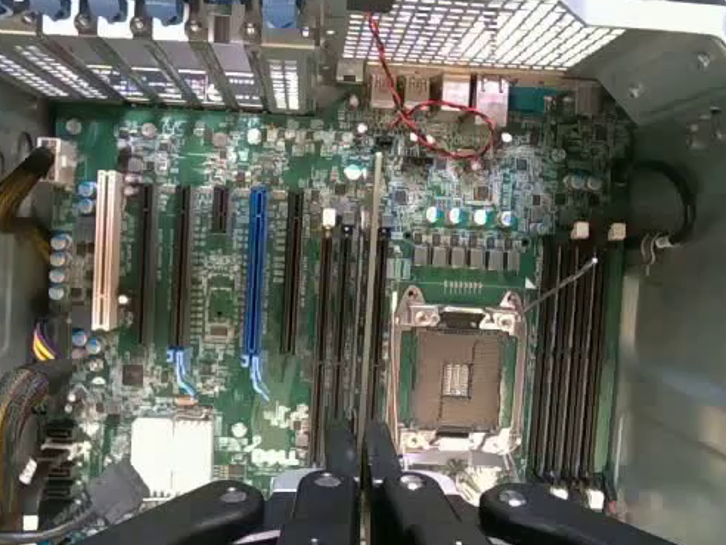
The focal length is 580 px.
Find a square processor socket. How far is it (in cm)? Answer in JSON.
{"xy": [458, 396], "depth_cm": 32.7}
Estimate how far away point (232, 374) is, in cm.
32.6
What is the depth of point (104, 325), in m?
0.309
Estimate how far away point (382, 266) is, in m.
0.322
